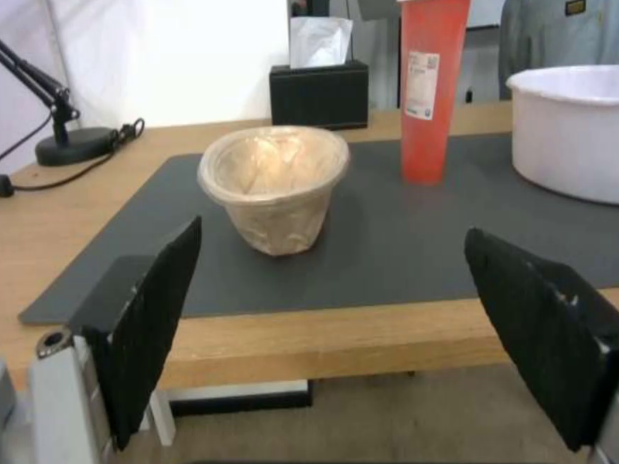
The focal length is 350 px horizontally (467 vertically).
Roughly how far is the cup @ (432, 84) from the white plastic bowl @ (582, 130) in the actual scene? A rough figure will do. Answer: 6 in
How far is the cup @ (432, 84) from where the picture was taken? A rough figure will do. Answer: 16 in
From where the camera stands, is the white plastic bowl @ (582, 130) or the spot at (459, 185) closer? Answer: the white plastic bowl @ (582, 130)
